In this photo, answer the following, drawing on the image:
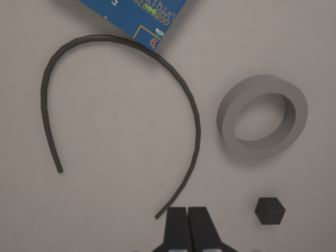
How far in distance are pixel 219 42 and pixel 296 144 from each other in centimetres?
18.5

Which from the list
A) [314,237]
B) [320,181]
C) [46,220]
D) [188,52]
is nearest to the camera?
[188,52]

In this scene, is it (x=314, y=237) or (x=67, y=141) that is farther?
(x=314, y=237)

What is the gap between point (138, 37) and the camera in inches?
9.32

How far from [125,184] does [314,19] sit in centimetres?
30.5

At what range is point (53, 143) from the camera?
297mm

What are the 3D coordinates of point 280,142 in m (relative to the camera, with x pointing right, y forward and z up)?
(0.142, 0.312, -0.021)

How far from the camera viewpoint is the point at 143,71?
276 mm

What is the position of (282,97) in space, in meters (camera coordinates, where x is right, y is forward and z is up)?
(0.144, 0.312, 0.035)

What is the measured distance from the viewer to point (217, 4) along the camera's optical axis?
0.837 feet

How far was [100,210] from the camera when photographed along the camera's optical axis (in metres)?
0.358

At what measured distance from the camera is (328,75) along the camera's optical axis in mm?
305

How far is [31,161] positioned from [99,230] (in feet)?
0.488

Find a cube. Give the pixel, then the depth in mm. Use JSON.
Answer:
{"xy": [270, 211], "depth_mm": 358}

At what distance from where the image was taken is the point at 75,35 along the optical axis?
0.828ft

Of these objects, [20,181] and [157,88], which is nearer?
[157,88]

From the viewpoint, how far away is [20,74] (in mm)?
262

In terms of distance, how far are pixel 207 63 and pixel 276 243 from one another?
35.2cm
